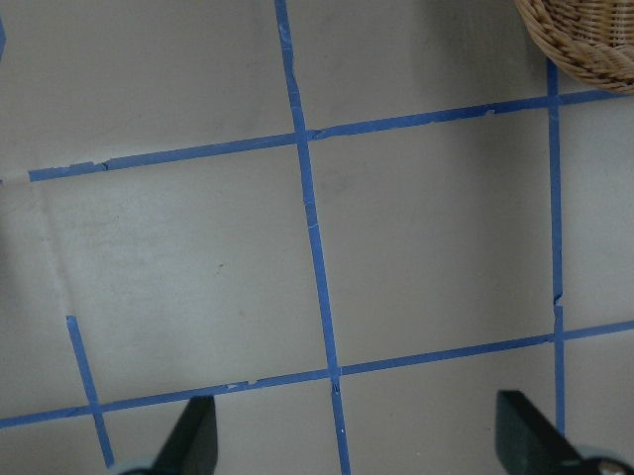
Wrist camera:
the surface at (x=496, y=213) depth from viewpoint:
44.3 centimeters.
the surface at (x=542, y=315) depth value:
46.9 centimeters.
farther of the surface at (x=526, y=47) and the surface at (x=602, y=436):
The surface at (x=602, y=436).
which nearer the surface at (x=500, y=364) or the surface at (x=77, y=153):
The surface at (x=77, y=153).
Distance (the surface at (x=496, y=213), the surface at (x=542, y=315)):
12.0 centimeters.
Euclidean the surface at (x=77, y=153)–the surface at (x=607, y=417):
60.3 centimeters.
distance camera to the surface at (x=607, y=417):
49.9 centimeters.
